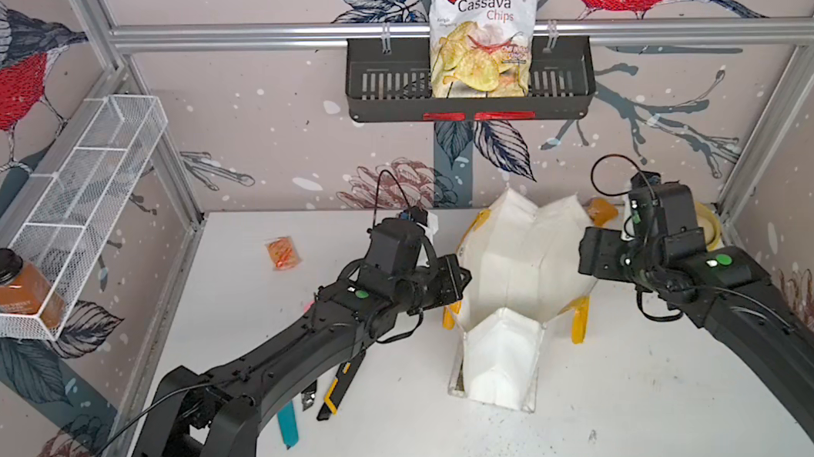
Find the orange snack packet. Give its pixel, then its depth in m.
(283, 254), 1.134 m
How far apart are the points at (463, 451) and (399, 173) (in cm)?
60.7
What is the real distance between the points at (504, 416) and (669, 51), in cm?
71.7
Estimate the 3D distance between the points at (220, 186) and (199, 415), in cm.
81.9
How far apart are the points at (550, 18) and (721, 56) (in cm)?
35.2
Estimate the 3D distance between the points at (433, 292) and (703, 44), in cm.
70.3
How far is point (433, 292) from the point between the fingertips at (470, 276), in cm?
12.2
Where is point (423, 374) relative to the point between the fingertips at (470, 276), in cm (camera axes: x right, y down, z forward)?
-7.4, 17.4, 10.9
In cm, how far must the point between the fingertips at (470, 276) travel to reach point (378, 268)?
22.6
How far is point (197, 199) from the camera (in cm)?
124.9
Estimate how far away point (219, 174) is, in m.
1.205
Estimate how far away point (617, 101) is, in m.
1.106
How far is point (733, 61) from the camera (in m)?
1.039
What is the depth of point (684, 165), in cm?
122.2
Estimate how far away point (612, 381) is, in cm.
96.6
